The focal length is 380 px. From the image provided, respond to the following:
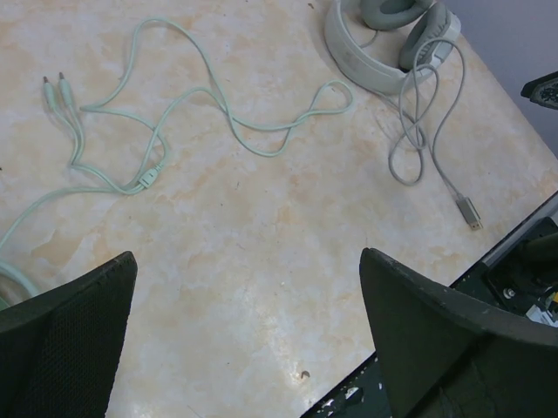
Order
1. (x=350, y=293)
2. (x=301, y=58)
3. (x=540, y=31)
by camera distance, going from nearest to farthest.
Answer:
(x=350, y=293) → (x=301, y=58) → (x=540, y=31)

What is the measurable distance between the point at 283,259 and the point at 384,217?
0.159 metres

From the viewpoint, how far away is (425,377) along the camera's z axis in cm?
9.5

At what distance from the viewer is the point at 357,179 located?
0.494 meters

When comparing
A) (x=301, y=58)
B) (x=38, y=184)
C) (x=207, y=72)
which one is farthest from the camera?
(x=301, y=58)

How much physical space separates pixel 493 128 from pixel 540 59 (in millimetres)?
183

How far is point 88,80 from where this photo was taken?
389mm

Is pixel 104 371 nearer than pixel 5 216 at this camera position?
Yes

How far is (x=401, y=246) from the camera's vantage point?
0.484 m

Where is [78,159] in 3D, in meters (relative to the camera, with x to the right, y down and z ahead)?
(-0.198, -0.049, 0.355)

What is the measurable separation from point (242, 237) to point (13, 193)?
220mm

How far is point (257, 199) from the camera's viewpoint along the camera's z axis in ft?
1.387

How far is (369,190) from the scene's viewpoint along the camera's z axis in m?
0.496

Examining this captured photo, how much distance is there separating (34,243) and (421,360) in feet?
1.086

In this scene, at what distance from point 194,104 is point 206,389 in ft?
0.997

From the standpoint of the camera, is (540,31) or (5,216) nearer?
(5,216)

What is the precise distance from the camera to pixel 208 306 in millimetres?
358

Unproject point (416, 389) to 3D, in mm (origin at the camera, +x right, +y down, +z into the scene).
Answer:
(35, 47, 100)

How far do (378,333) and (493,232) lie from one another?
51.6cm

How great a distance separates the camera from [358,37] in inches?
23.96

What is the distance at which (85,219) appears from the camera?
338 millimetres

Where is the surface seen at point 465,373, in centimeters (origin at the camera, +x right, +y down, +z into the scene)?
(3.8, 3.4, 8.0)
